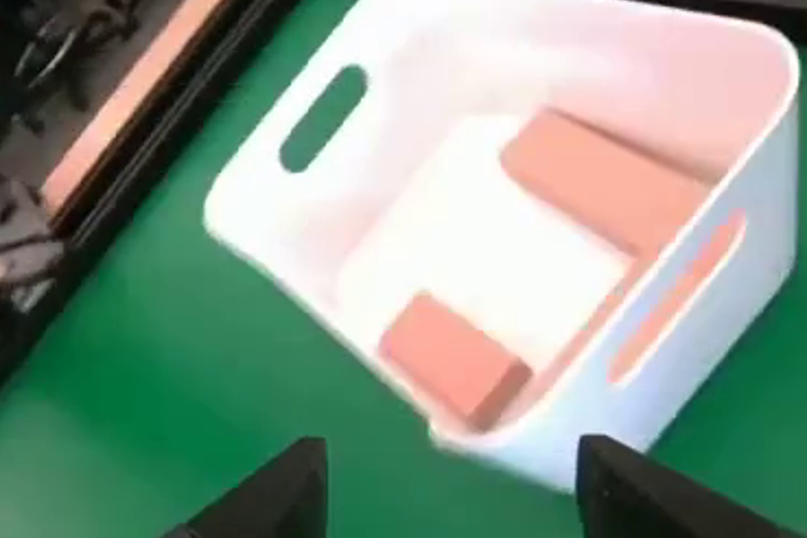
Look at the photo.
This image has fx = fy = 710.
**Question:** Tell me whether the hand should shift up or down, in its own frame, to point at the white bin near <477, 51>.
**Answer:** Up

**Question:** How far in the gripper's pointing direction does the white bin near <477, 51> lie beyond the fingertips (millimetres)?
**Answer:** Approximately 242 millimetres

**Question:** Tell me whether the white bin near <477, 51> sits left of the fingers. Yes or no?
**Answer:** No

